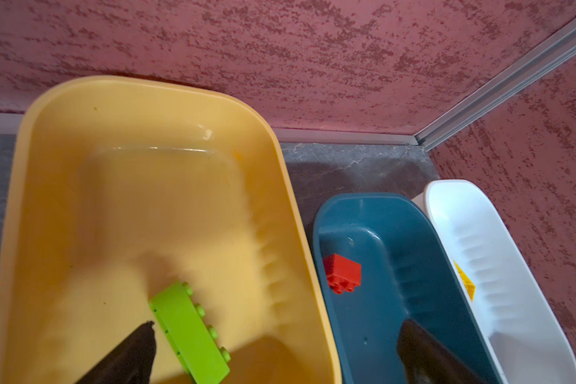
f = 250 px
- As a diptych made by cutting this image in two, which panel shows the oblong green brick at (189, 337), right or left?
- Left
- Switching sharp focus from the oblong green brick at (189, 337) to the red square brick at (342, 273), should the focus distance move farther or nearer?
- Farther
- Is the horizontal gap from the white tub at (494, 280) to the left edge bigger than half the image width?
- Yes
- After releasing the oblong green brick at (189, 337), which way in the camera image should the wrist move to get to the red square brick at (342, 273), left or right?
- Right
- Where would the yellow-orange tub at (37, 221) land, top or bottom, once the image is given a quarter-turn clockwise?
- Top
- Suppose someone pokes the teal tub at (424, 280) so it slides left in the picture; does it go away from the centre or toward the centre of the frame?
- Toward the centre
